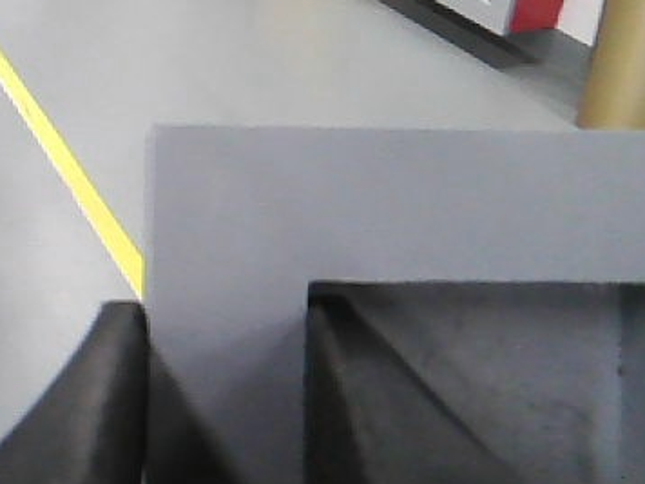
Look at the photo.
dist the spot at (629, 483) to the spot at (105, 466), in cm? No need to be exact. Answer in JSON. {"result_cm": 9}
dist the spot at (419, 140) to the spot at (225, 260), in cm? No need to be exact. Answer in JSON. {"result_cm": 3}
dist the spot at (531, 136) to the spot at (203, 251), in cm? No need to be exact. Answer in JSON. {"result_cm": 5}
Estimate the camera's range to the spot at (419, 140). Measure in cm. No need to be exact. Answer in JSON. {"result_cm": 12}
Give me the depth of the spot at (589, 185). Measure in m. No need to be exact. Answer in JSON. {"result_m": 0.13}
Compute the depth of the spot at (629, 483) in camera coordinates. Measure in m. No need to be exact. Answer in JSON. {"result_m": 0.14}
